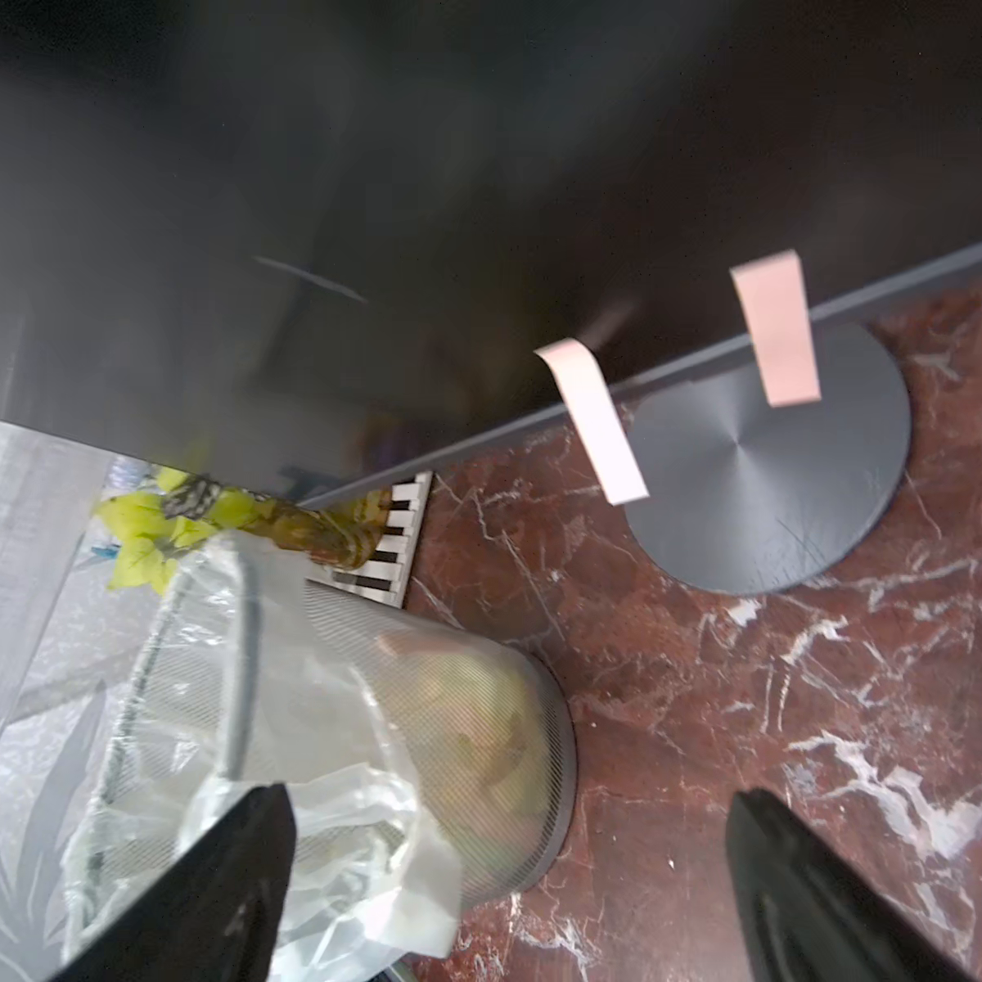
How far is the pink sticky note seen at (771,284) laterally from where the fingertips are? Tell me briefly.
Maybe 8.9 cm right.
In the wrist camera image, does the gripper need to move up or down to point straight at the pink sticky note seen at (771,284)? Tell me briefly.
Up in the wrist-cam view.
